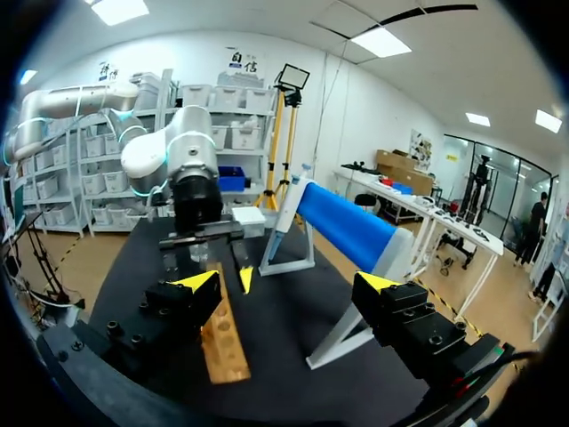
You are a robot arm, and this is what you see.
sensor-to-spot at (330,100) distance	244 centimetres
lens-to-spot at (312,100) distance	236 centimetres
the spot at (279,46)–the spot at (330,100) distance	111 centimetres
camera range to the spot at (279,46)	186 centimetres
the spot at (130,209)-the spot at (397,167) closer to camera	The spot at (130,209)
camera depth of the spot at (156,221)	65 centimetres
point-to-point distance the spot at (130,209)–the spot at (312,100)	273 centimetres
